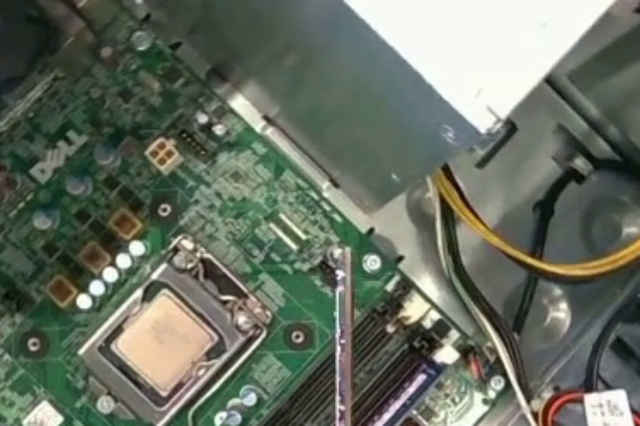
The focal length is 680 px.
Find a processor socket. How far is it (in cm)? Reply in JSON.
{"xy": [176, 339], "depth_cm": 26.8}
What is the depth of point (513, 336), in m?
0.279
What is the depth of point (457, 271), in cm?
27.7
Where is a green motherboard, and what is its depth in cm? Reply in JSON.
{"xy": [108, 285], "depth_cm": 27.1}
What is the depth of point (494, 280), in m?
0.295
